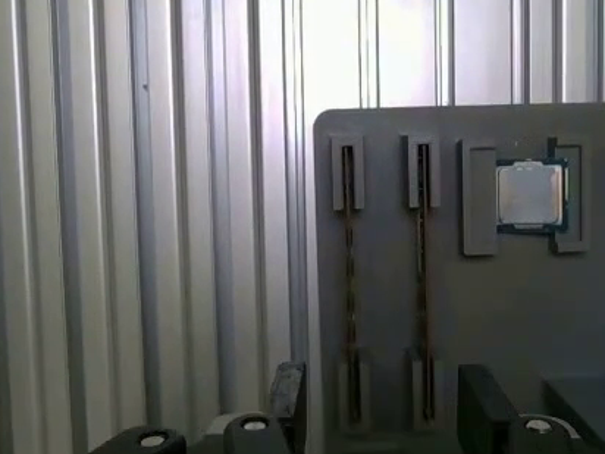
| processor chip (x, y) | column 532, row 199 |
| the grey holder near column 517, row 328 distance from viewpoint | 29 cm. |
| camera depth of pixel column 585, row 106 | 28 cm. |
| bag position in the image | Not in view. |
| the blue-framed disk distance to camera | Not found. |
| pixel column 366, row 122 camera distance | 29 cm. |
